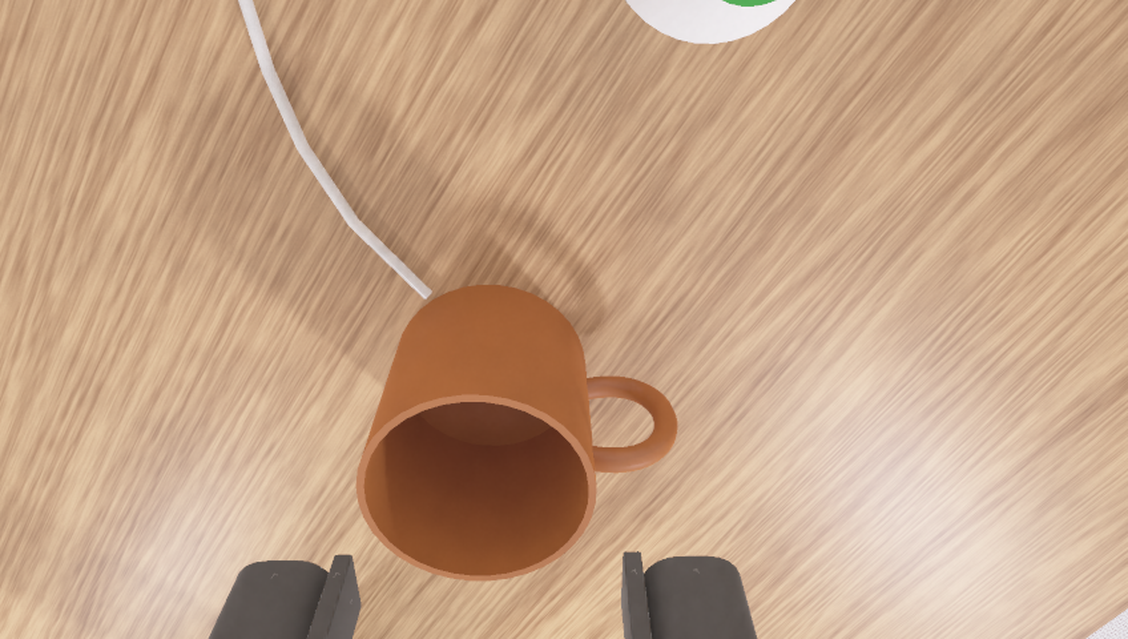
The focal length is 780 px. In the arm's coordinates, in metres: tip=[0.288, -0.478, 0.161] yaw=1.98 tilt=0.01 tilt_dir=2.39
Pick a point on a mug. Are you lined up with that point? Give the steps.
Mug: at (492, 457)
Going straight down, the gripper lands at: (525, 128)
Error right in the image ≈ -0.021 m
Error up in the image ≈ -0.160 m
Image right, in the arm's axes = (cos(yaw), sin(yaw)) = (cos(1.98), sin(1.98)) = (-0.398, 0.917)
Image up, in the arm's axes = (-sin(yaw), cos(yaw)) = (-0.917, -0.398)
Move = error right · image right + error up · image up = -0.021 · (-0.398, 0.917) + (-0.160) · (-0.917, -0.398) = (0.155, 0.044) m
Goal = tip + move = (0.288, -0.478) + (0.155, 0.044) = (0.443, -0.434) m
Length of the move = √(0.155² + 0.044²) = 0.161 m
Lined up (within 0.02 m)? 0.161 ≥ 0.02, so no
